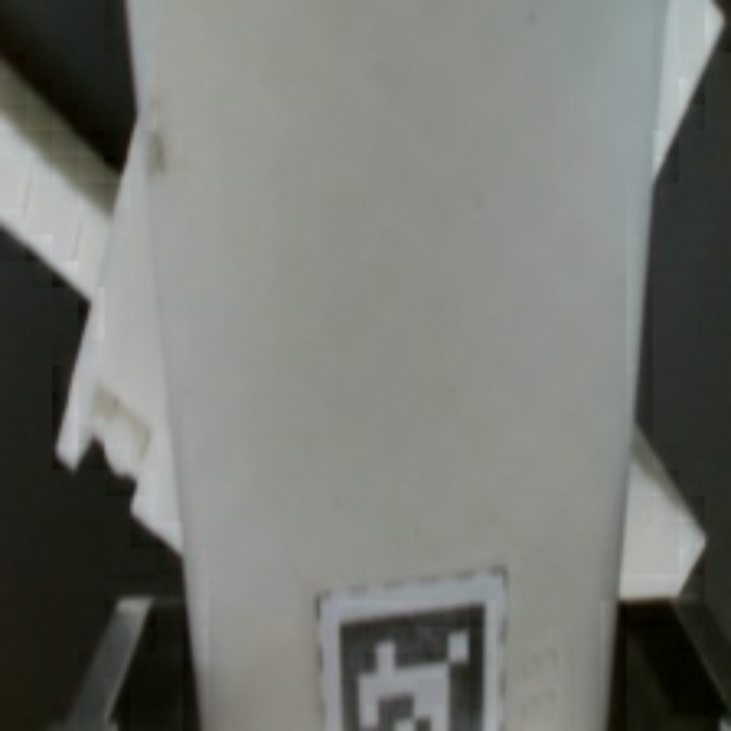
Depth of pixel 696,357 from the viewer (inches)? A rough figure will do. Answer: 10 inches
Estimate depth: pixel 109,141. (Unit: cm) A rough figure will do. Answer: 22 centimeters
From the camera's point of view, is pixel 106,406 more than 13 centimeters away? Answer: No
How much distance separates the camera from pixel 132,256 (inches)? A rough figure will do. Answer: 4 inches
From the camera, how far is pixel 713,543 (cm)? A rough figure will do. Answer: 27 centimeters
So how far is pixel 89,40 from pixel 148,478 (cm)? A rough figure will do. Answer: 15 centimeters
